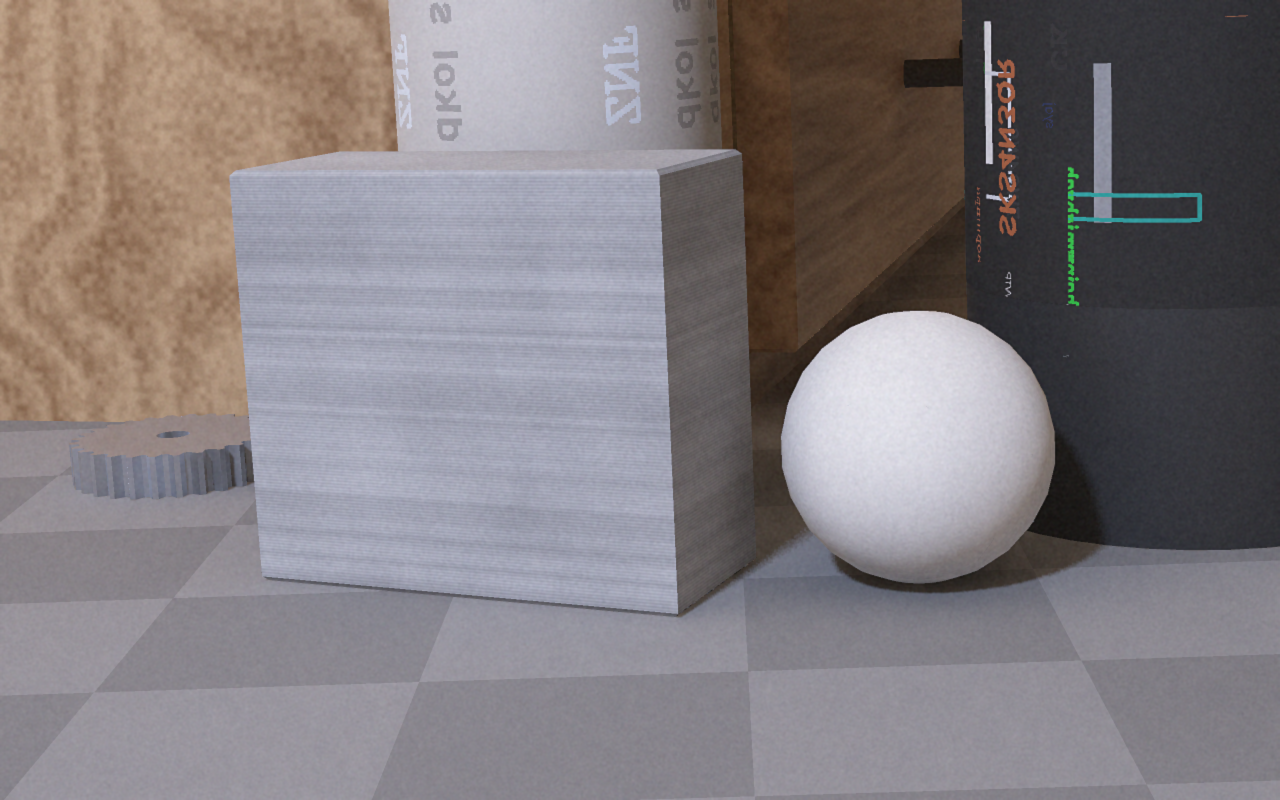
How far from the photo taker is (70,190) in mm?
491

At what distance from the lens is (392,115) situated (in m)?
0.467

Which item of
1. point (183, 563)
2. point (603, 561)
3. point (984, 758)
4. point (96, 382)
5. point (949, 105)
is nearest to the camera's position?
point (984, 758)

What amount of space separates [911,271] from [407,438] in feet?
1.169

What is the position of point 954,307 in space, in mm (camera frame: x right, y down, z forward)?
(88, -26, 606)

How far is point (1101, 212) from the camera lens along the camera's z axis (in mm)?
350

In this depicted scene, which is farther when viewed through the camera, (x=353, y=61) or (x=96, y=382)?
(x=96, y=382)

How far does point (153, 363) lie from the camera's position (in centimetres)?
49.5

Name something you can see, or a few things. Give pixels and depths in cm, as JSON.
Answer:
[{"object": "ball", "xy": [918, 446], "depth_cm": 32.2}, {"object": "box", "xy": [500, 373], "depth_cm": 33.6}]

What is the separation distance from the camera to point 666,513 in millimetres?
329

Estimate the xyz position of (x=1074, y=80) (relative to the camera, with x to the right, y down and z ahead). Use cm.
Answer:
(7.0, -5.1, 34.9)

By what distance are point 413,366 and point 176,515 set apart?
9.0 centimetres

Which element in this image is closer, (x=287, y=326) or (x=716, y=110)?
(x=287, y=326)

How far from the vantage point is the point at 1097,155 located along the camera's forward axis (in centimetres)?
34.9

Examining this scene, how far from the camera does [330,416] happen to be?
351 mm

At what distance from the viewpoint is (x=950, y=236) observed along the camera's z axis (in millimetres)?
755

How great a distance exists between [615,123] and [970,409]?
0.091 m

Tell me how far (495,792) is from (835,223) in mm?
272
